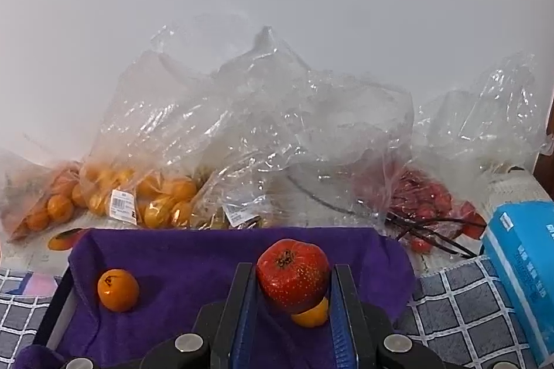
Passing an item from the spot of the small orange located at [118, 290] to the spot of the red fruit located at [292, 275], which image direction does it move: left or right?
right

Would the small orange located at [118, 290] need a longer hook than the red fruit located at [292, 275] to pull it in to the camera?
yes

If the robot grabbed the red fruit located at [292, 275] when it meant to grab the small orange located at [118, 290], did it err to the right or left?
right

